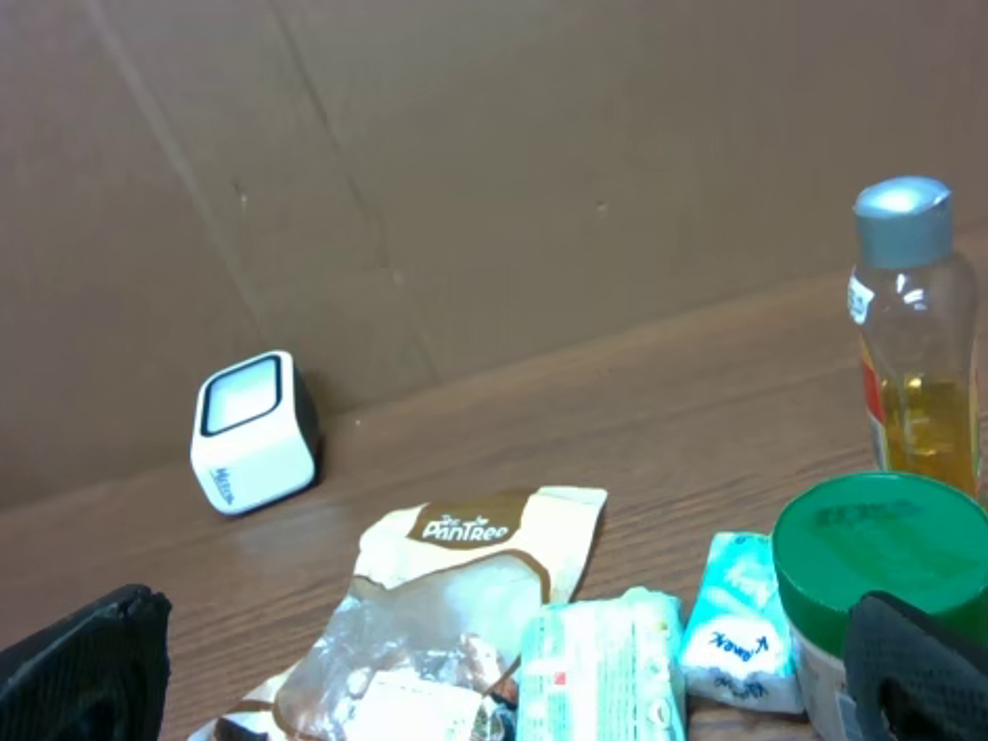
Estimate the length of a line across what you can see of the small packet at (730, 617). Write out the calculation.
Actual size ≈ 7.6 cm
Opposite edges: (715, 535), (746, 706)
Apparent size = sqrt((746 - 715)^2 + (706 - 535)^2) = 174 px
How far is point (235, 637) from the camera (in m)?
0.42
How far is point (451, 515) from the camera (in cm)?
41.8
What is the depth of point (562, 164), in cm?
56.6
